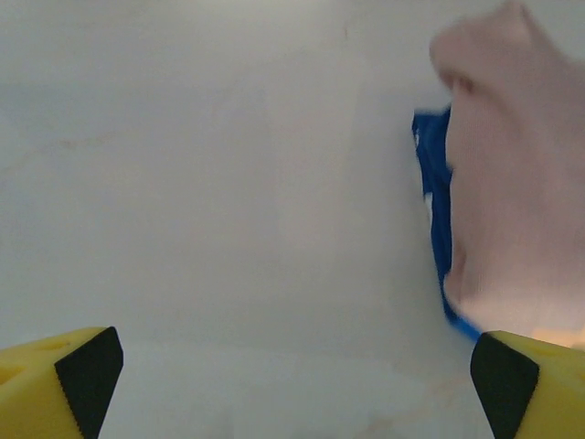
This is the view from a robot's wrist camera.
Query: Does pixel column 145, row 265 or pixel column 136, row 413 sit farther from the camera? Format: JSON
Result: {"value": "pixel column 145, row 265"}
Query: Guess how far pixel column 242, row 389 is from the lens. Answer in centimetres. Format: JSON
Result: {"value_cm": 16.4}
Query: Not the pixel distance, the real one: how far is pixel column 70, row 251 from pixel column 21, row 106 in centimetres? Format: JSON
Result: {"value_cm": 15.8}
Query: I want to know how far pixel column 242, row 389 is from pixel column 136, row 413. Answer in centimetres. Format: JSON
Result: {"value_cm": 4.8}
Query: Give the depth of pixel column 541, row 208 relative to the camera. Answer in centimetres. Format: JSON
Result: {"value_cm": 13.4}
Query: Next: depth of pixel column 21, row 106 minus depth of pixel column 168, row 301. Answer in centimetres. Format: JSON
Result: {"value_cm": 9.5}
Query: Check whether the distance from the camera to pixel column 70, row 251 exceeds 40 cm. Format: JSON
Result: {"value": false}
